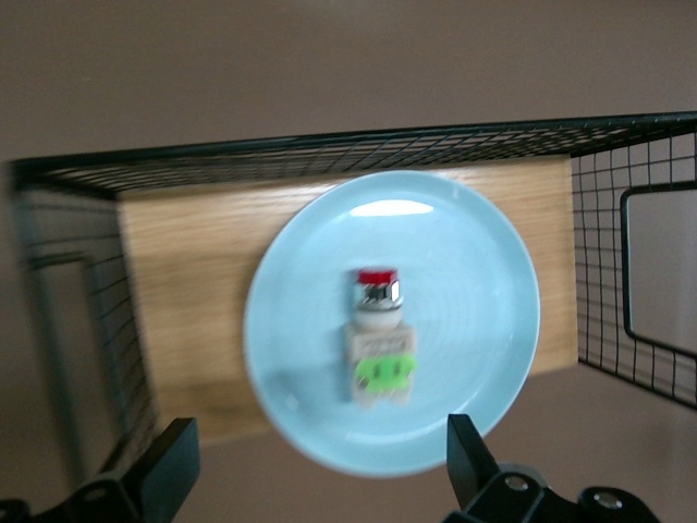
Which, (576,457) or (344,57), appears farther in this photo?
(576,457)

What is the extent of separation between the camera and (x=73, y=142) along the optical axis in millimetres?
337

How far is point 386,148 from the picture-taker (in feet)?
0.705

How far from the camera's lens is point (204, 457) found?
0.375m

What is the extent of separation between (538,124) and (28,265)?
0.246m

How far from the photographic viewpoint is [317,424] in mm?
275

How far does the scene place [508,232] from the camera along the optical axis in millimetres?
279

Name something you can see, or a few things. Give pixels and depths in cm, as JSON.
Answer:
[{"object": "red button", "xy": [377, 333], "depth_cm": 26.4}, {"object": "plate", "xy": [480, 272], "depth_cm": 29.1}]

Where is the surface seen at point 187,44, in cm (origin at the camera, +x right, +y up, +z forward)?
(-13.6, 18.4, 34.7)

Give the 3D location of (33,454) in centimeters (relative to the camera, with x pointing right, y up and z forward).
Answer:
(-28.3, -16.8, 37.3)

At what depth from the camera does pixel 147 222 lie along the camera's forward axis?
26.6 centimetres

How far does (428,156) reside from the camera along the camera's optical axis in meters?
0.260

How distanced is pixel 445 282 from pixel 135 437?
0.216 m

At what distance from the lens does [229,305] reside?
0.277m

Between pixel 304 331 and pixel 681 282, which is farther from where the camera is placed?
pixel 681 282

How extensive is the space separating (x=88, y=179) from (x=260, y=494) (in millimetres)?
331

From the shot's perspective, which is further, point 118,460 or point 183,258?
point 183,258

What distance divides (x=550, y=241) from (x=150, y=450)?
0.309 metres
